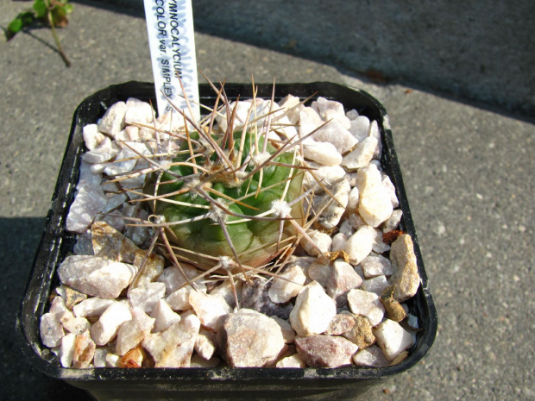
How far do you reckon the brown gravel stone at column 392, row 304 is from the white gravel stone at column 96, row 275 in centimetres? Answer: 6.2
Compute the depth of the square pot rim at column 226, row 371 in camera coordinates. Measure in centimetres. Answer: 15.0
What's the range from the camera to the cactus at column 228, row 193 in centimetres? Answer: 15.9
Between the square pot rim at column 226, row 371 and the point at column 355, row 234, how far is it in centimetres? Answer: 4.4
The white gravel stone at column 96, row 275 is how far from the camera in centimetres? Answer: 16.7
What's the z-distance of the brown gravel stone at column 392, row 304 from the camera in centimetres? Answer: 16.4
So is the point at column 226, row 182 further from the camera than 40 cm, would you say? Answer: nope
Camera distance of the point at column 355, row 234 in centimetres? Answer: 17.4
